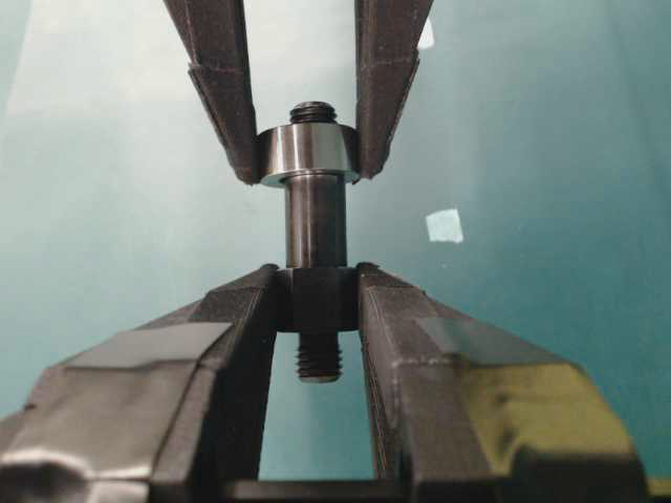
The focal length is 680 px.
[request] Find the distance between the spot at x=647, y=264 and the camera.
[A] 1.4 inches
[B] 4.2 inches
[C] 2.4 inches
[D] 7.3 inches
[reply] D
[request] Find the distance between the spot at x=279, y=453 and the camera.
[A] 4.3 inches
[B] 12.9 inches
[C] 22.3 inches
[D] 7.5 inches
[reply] D
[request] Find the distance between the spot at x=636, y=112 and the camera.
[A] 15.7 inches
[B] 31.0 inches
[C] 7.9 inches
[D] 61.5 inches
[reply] C
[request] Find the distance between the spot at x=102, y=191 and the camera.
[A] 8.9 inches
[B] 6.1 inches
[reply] A
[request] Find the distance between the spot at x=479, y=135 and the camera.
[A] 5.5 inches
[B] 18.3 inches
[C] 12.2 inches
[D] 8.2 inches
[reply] D
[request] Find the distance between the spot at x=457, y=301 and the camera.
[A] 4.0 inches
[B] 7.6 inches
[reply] B
